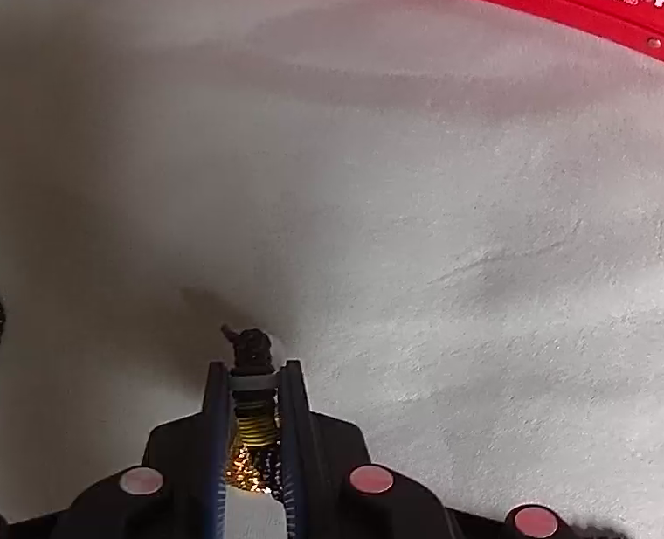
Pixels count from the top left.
Point <223, 459> is at a depth of nine centimetres.
The distance separating point <1, 171> and point <510, 17> is roughly eighteen centimetres.
The camera is separated from point <510, 17> by sixteen centimetres.
The distance from point <148, 307> to point <223, 459> is seven centimetres.
